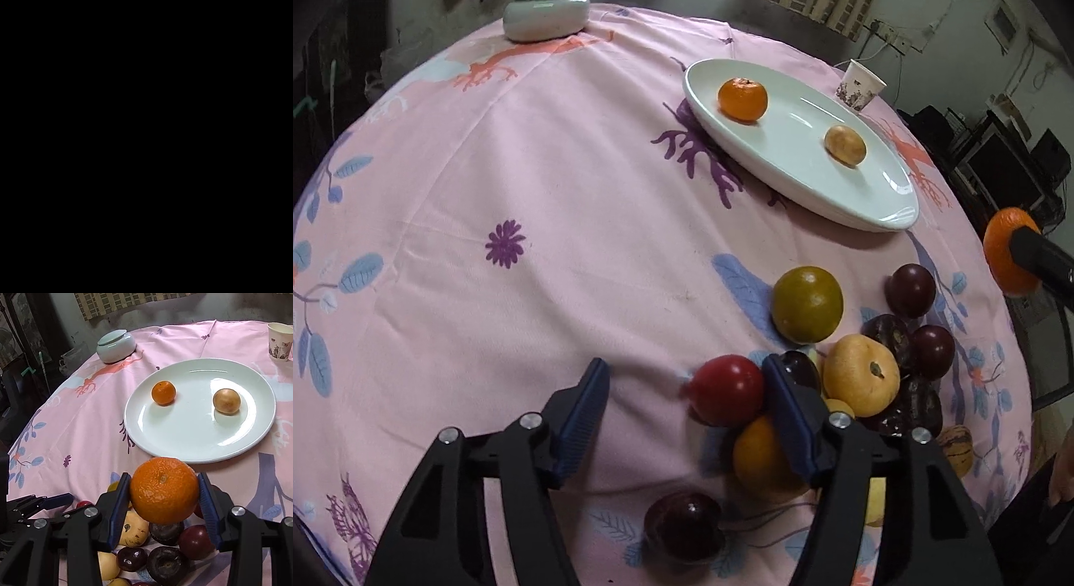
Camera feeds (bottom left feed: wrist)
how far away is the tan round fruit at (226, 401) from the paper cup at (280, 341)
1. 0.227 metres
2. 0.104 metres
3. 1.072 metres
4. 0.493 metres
1
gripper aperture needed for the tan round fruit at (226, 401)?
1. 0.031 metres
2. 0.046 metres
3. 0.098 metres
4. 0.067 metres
2
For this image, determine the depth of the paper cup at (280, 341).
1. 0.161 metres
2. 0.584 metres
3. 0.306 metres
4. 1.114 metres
3
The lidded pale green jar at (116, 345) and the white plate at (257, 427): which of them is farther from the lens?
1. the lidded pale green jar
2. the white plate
1
